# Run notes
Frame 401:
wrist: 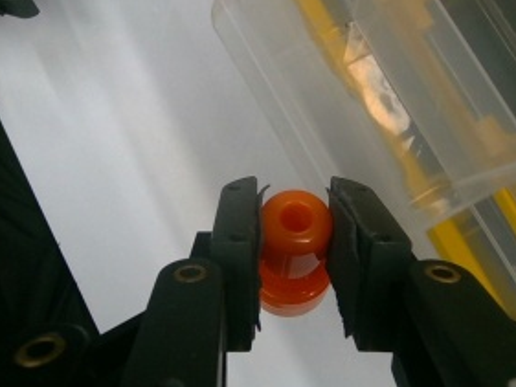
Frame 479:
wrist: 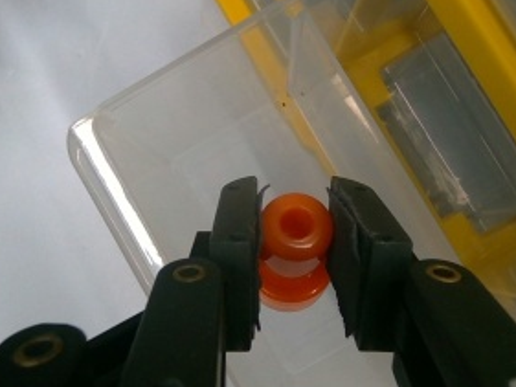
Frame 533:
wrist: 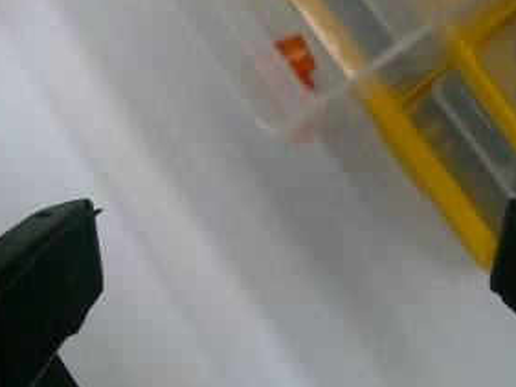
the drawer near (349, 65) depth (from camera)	28 cm
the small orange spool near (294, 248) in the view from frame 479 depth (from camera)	10 cm
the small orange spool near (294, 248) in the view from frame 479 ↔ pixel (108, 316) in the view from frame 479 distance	25 cm
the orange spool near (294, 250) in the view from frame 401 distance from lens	10 cm
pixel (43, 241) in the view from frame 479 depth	30 cm
